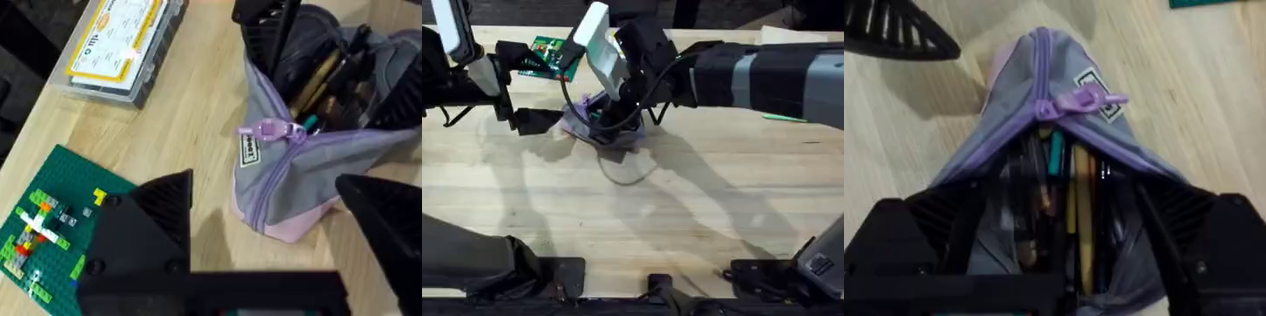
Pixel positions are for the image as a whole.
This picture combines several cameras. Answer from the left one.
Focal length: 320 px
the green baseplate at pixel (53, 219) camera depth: 13.7 inches
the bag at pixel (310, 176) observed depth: 10.4 inches
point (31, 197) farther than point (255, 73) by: 3.0 inches
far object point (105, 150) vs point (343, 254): Point (105, 150)
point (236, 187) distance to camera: 11.4 inches
